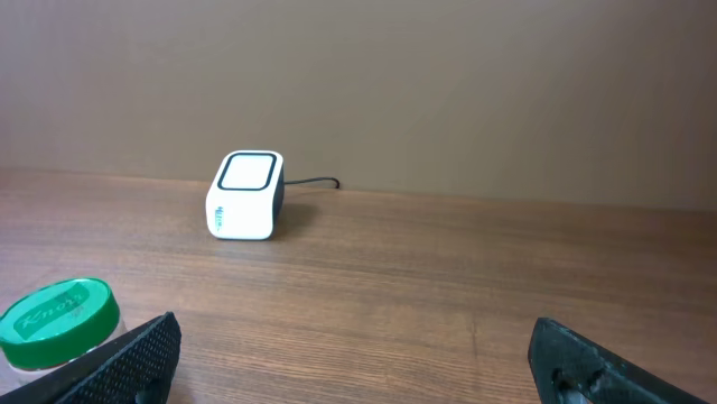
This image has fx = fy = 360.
Q: Please estimate how far pixel x=661, y=295 lies from pixel x=690, y=58.
[a] 0.096 meters
[b] 0.341 meters
[c] 0.051 meters
[d] 0.181 meters
A: [b] 0.341 meters
Q: What's the range from the camera to pixel x=167, y=225?
[a] 0.295 meters
[b] 0.534 meters
A: [b] 0.534 meters
Q: Quick one: depth of pixel x=690, y=58?
[a] 0.820 meters
[b] 0.502 meters
A: [b] 0.502 meters
Q: Quick one: depth of pixel x=272, y=121?
[a] 0.622 meters
[b] 0.328 meters
A: [a] 0.622 meters
